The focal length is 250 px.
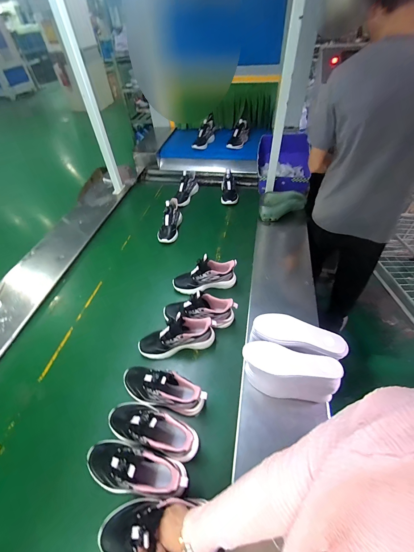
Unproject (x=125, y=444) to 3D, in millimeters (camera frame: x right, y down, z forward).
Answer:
(-212, 437, 653)

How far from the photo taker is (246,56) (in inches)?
61.12

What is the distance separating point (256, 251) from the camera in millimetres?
1350

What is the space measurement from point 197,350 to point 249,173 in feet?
3.564

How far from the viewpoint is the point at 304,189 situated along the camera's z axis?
1.311m

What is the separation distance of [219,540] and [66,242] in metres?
1.218

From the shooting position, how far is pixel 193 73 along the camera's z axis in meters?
1.789

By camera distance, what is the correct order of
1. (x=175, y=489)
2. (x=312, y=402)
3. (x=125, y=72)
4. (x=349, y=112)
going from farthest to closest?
1. (x=125, y=72)
2. (x=349, y=112)
3. (x=312, y=402)
4. (x=175, y=489)

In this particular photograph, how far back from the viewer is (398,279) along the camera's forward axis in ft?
4.890

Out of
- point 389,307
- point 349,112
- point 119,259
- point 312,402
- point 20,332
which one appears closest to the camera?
point 312,402

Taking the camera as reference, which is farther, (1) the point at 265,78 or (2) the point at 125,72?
(2) the point at 125,72

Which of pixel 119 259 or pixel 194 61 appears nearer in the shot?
pixel 119 259

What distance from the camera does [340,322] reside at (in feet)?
4.919

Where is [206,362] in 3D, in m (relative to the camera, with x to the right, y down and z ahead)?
(-0.003, 0.283, 0.824)

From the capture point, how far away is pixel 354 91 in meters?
0.740

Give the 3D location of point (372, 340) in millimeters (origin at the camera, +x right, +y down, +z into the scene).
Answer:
(929, 362, 1407)

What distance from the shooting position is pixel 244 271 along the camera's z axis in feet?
3.201

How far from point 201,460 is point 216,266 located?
598mm

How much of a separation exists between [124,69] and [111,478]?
2525mm

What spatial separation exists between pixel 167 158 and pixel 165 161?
0.027 metres

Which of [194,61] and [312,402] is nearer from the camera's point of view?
[312,402]

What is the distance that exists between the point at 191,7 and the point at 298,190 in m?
1.358

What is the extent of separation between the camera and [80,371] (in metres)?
0.847
